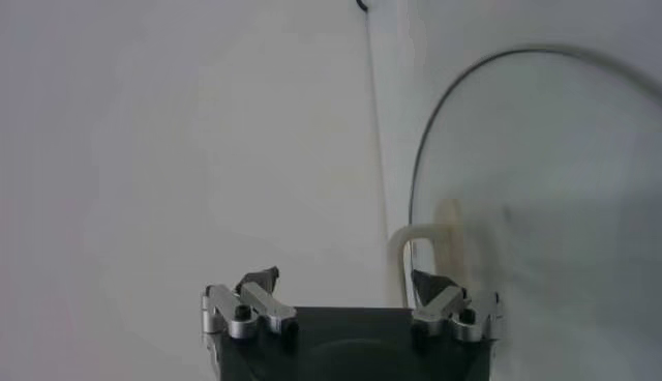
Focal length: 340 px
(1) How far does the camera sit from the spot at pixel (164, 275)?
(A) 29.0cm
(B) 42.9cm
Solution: (B)
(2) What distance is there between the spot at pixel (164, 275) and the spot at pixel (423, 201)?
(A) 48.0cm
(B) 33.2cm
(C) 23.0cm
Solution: (B)
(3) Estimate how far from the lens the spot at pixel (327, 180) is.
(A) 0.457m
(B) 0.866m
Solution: (A)
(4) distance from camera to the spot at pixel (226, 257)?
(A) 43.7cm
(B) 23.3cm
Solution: (A)
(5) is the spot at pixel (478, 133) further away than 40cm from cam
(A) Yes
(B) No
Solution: (B)
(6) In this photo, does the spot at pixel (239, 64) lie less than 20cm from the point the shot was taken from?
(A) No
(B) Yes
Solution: (A)
